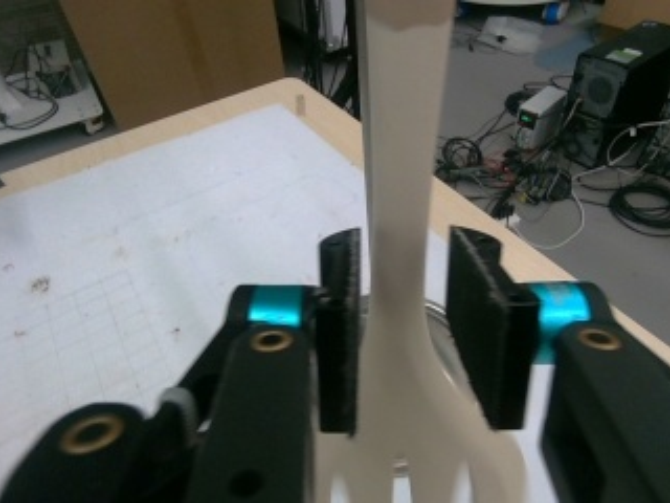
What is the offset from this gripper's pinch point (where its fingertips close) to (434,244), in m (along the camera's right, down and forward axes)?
(0.080, -0.013, 0.318)

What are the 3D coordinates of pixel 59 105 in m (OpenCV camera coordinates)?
(-1.154, -0.612, 1.957)

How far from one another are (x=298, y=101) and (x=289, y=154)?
0.163 metres

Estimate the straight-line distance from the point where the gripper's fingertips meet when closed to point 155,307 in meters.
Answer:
0.341

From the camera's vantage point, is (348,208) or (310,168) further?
(310,168)

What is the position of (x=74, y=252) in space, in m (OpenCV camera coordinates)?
(-0.259, 0.001, 0.465)

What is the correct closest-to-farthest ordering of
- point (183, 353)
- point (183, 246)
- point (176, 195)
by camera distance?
point (183, 353), point (183, 246), point (176, 195)

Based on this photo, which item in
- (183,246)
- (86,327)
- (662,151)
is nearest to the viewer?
(86,327)

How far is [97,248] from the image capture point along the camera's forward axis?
0.467 meters

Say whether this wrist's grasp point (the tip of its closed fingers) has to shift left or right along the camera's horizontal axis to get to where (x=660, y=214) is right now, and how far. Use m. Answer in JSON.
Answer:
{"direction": "right", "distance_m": 0.971}

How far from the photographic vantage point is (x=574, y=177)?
1493 millimetres

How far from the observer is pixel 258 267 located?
1.400ft

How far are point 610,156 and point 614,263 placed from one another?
1.433 ft

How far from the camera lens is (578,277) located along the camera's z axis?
3.959ft

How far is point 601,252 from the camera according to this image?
1257 millimetres

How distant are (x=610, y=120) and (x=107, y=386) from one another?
5.019ft

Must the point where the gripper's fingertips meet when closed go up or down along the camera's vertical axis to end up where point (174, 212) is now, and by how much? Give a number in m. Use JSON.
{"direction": "up", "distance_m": 0.048}

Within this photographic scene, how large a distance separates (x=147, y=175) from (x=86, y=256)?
0.135 m

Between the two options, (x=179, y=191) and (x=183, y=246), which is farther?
(x=179, y=191)

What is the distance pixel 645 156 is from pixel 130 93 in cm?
187.1

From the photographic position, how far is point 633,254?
4.070 ft

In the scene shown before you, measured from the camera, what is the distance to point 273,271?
1.385ft

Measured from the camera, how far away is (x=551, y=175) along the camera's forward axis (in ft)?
4.781

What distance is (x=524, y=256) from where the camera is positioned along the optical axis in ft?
1.372

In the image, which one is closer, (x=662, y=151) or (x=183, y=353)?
(x=183, y=353)

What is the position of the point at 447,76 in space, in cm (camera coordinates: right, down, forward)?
(51.8, -80.8, 207.4)
